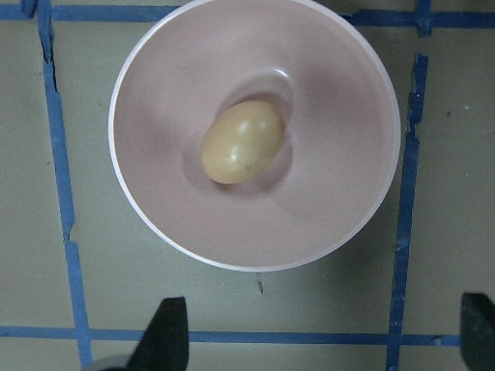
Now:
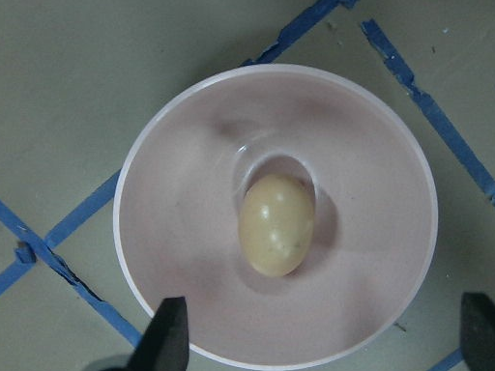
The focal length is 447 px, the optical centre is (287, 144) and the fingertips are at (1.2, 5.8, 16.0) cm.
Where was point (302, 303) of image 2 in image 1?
[213, 212]
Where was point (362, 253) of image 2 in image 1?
[284, 211]
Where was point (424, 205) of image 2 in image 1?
[360, 212]
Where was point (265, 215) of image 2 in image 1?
[242, 129]
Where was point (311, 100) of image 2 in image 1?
[342, 76]
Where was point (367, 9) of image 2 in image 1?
[429, 47]
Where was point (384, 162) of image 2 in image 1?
[356, 161]
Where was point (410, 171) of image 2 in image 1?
[372, 180]
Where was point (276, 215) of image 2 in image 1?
[250, 135]
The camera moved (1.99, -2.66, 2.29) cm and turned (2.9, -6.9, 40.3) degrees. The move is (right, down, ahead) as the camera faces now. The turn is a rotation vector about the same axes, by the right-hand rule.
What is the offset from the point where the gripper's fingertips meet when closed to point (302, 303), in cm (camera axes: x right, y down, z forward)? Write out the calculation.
Match in image 1: (213, 212)
Lens distortion: small
Corrected for the turn = (213, 212) rotated by (-2.9, 6.9, -40.3) degrees = (332, 247)
Disparity in y = 247 - 303 = -56 px
Pixels from centre = 247 - 144 = 103 px
Depth = (focal length * move down - pixels from centre * move ahead) / disparity = (447 * (-2.66) - 103 * 2.29) / (-56) = (-1189.02 - 235.87) / (-56) = -1424.89 / (-56) = 25.4 cm
Right of the camera = (x - centre x) * depth / focal length = (302 - 287) * 25.4 / 447 = 0.9 cm
Down from the camera = (y - centre y) * depth / focal length = (303 - 144) * 25.4 / 447 = 9.0 cm
Offset = (right, down, depth) - fingertips = (0.9, 9.0, 25.4) - (1.2, 5.8, 16.0) = (-0.3, 3.2, 9.4) cm
Would the fingertips close on that exact spot? no
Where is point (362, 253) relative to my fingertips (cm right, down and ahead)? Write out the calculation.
Match in image 1: (284, 211)
Lens distortion: small
Corrected for the turn = (284, 211) rotated by (-2.9, 6.9, -40.3) degrees = (387, 201)
Disparity in y = 201 - 253 = -52 px
Pixels from centre = 201 - 144 = 57 px
Depth = (focal length * move down - pixels from centre * move ahead) / disparity = (447 * (-2.66) - 57 * 2.29) / (-52) = (-1189.02 - 130.53) / (-52) = -1319.55 / (-52) = 25.4 cm
Right of the camera = (x - centre x) * depth / focal length = (362 - 287) * 25.4 / 447 = 4.3 cm
Down from the camera = (y - centre y) * depth / focal length = (253 - 144) * 25.4 / 447 = 6.2 cm
Offset = (right, down, depth) - fingertips = (4.3, 6.2, 25.4) - (1.2, 5.8, 16.0) = (3.1, 0.4, 9.4) cm
Would the fingertips close on that exact spot? no
